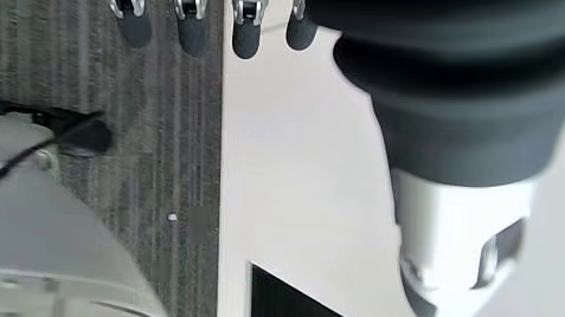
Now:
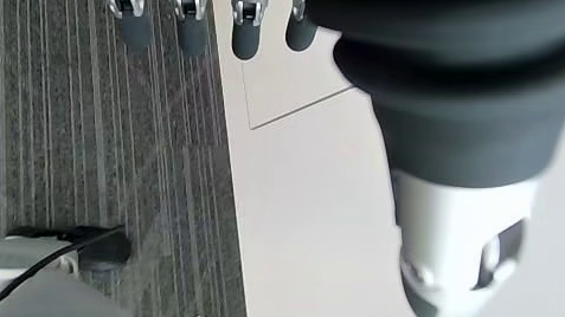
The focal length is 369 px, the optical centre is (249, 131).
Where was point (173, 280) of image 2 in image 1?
[152, 177]
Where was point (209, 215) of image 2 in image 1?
[195, 119]
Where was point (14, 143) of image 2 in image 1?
out of view
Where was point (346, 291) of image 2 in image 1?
[330, 209]
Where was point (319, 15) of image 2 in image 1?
on the gripper
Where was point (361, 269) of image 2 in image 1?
[352, 190]
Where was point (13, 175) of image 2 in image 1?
out of view
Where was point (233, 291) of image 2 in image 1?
[211, 196]
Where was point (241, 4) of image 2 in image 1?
on the gripper
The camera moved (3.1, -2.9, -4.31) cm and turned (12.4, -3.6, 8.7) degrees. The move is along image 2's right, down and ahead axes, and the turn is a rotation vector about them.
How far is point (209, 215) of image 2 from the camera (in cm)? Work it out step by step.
Same point in image 1: (195, 119)
Lens distortion: small
Corrected for the turn = (195, 119) rotated by (-12.4, 3.6, -8.7) degrees = (223, 206)
Parallax in x = 223 - 209 = 14 px
Pixels from centre = 223 - 249 = -26 px
Depth = (focal length * move right - pixels from centre * move ahead) / parallax = (369 * 3.1 - (-26) * (-4.31)) / 14 = (1143.9 - 112.06) / 14 = 1031.84 / 14 = 73.7 cm
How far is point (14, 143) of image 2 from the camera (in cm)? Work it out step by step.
Same point in image 1: out of view, so can't triangulate
Depth by eye ~ 61.9 cm
